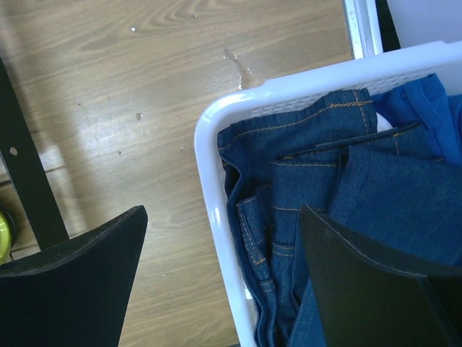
end effector tip to the jeans at x=310, y=181 distance (cm) = 10.6
